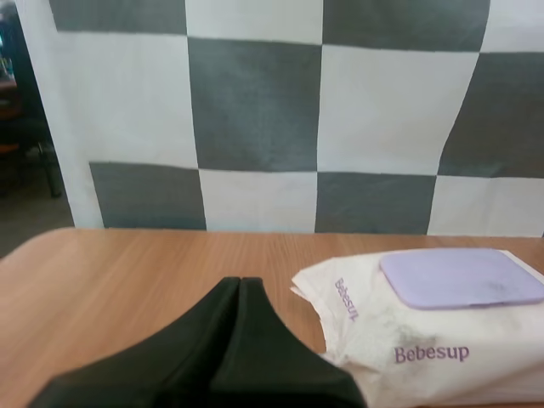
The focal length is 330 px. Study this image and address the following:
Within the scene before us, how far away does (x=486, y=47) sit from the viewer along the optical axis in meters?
0.323

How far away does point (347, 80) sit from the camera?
1.211 feet

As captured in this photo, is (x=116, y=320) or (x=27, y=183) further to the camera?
(x=27, y=183)

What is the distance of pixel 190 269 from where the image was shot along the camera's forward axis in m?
0.379

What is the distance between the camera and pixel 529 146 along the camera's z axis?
1.258 feet

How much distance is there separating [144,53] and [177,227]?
0.228 metres

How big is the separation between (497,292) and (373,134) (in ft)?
0.751

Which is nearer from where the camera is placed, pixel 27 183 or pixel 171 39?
pixel 171 39

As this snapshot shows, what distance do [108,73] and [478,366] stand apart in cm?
44.8

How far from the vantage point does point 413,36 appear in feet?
1.085

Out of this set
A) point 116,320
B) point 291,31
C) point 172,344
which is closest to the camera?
point 172,344

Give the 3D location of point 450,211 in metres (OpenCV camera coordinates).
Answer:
(0.230, 0.010, 0.437)

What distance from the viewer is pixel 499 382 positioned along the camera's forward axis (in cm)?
19.9

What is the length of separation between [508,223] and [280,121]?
33.3cm

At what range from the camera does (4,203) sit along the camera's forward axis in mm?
2184

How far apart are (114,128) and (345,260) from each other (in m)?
0.327

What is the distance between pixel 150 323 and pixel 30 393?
0.310ft

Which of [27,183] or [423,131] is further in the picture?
[27,183]

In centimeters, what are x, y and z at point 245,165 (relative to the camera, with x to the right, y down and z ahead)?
(-4.2, -4.9, 42.6)

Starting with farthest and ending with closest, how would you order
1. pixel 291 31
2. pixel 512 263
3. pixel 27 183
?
1. pixel 27 183
2. pixel 291 31
3. pixel 512 263

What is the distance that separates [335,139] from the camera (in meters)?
0.407

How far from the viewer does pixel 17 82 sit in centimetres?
213.8

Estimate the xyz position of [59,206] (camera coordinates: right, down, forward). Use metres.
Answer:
(-1.430, 0.018, 2.148)
